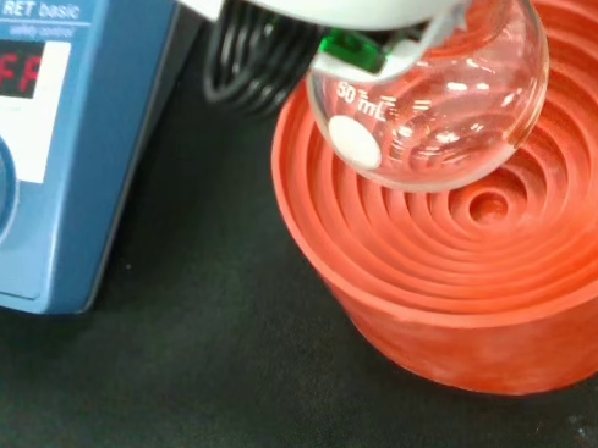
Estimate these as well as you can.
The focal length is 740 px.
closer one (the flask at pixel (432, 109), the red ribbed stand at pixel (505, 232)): the flask
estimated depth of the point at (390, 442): 18.2cm
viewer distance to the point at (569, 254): 15.2cm
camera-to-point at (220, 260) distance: 22.2cm
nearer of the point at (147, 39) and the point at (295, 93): the point at (295, 93)
